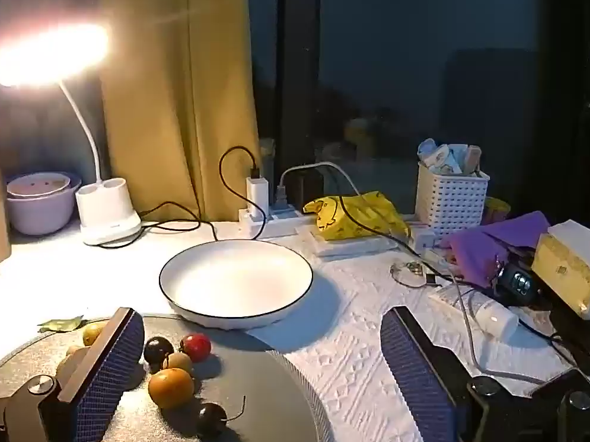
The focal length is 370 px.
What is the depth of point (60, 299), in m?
0.394
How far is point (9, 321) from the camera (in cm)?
33.9
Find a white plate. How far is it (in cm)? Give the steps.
Pixel: (235, 282)
Edges: (159, 284), (311, 284)
Apparent size = 311 - 159 = 152 px
Actual size ≈ 17.6 cm
Distance = focal length · actual size / apparent size = 370 · 17.6 / 152 = 42.8 cm
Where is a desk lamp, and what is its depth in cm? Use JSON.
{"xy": [54, 55], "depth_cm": 38.5}
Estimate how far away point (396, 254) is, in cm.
51.2
